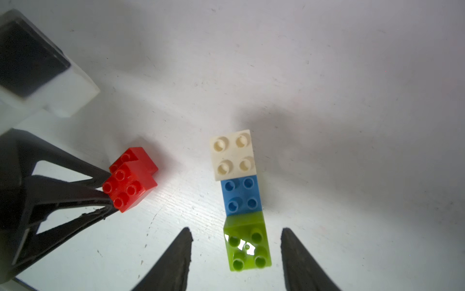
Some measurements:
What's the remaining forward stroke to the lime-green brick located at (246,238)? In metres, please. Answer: 0.015 m
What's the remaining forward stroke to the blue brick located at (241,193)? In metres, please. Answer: 0.044 m
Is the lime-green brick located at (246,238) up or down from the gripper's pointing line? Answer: down
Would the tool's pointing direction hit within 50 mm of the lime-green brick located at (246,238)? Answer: yep
